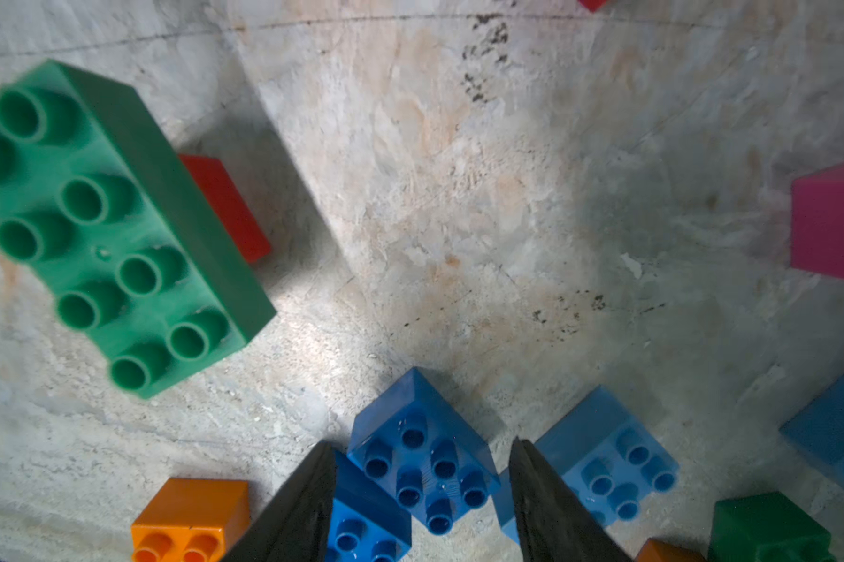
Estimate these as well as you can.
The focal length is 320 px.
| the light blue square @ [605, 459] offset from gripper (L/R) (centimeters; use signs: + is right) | 7 |
